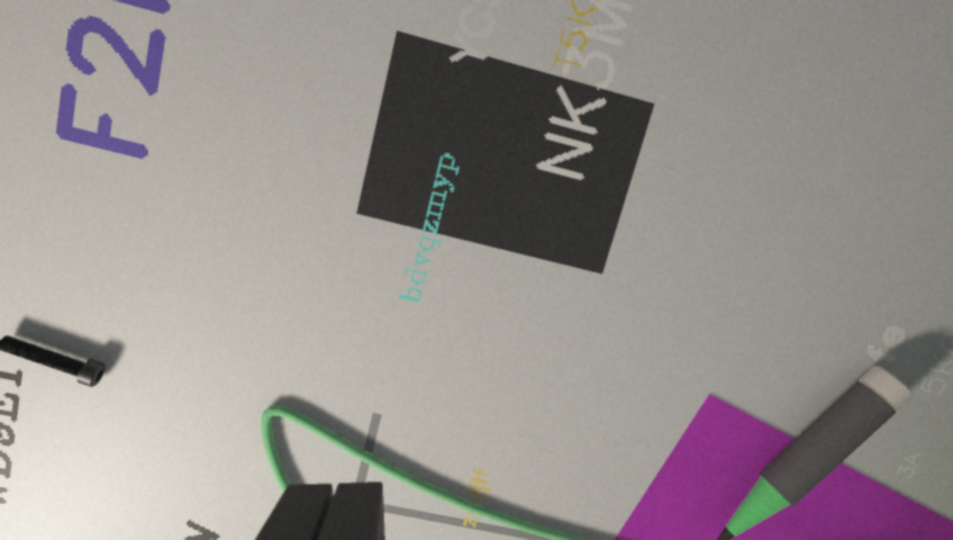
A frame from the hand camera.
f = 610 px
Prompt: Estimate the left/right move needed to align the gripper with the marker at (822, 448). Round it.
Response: 0.17 metres right

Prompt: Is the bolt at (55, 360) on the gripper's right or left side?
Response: left

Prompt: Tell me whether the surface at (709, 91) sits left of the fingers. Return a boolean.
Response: false

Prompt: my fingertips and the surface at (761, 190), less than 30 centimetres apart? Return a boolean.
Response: true

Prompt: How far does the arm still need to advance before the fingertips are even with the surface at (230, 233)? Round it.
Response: 0.11 metres

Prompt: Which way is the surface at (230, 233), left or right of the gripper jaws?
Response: left

